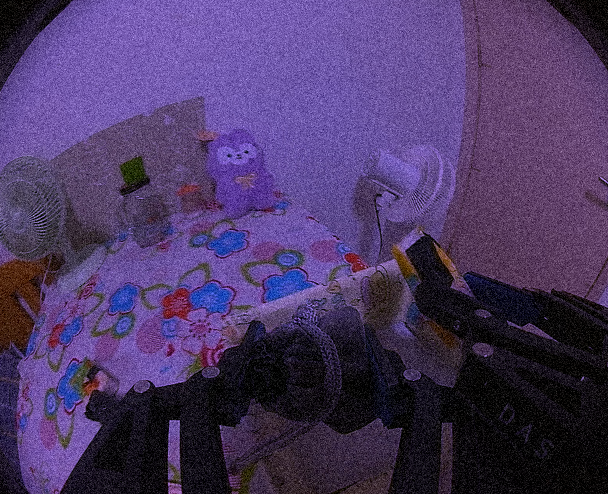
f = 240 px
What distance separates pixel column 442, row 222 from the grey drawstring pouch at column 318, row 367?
51.1 inches
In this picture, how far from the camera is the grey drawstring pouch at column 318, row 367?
2.8 inches
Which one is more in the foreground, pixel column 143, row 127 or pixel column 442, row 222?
pixel column 143, row 127
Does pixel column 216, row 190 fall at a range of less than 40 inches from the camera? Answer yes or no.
yes
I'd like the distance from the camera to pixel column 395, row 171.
24.1 inches
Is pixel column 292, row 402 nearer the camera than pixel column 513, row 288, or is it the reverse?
pixel column 292, row 402
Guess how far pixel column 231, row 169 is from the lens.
19.1 inches
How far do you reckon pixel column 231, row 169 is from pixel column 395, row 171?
17.0 inches
